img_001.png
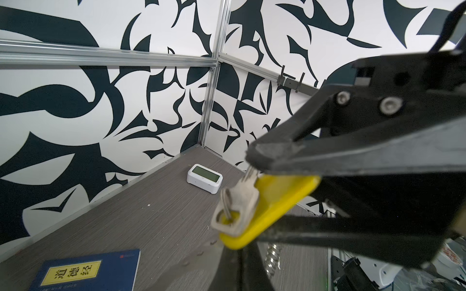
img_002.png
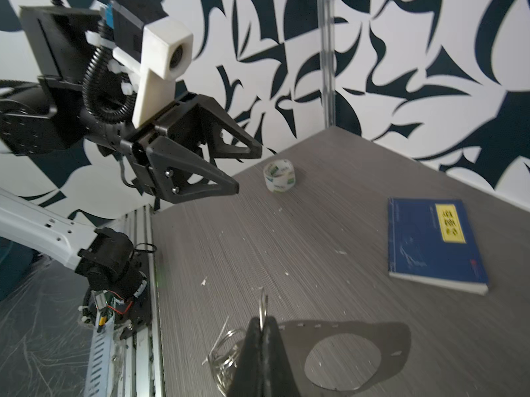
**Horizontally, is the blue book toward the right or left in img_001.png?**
left

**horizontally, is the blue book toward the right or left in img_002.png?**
right

